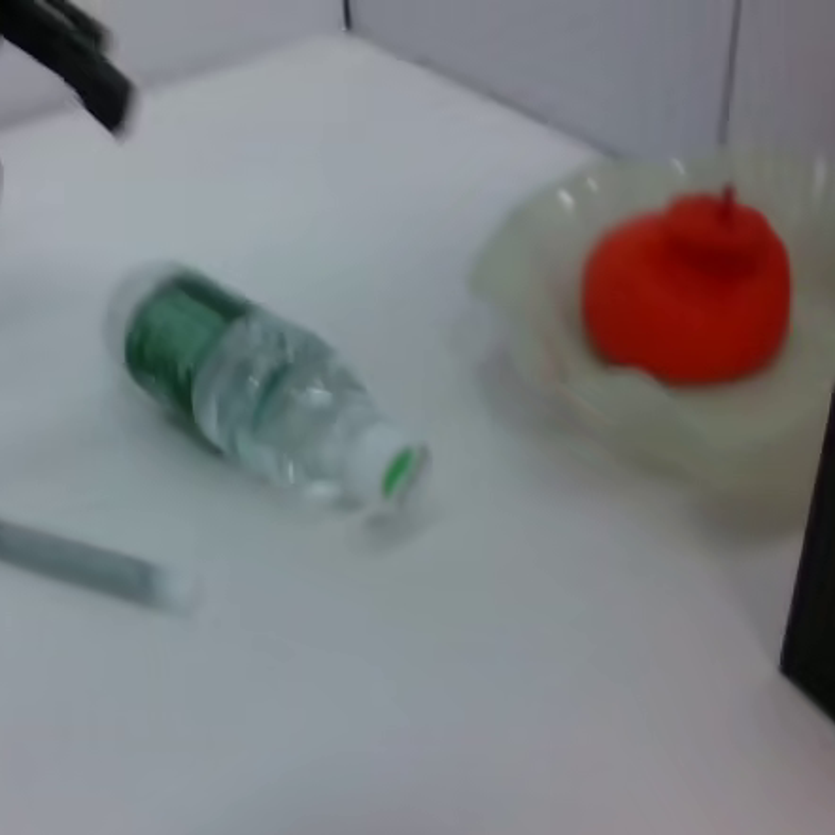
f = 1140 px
Planning a pinch grasp: is the bottle cap at pixel (386, 463) narrower than the 3.9 centimetres finger gap? Return a boolean. true
For this image, determine the depth of the bottle cap at pixel (386, 463). I need it in centimetres. about 42.4 centimetres
Where along the depth axis is the fruit plate, counting from the camera? I need it in centimetres. about 46.6 centimetres
What's the straight distance from the bottle cap at pixel (386, 463) over to the fruit plate at pixel (743, 439)? I need it in centimetres. about 15.5 centimetres
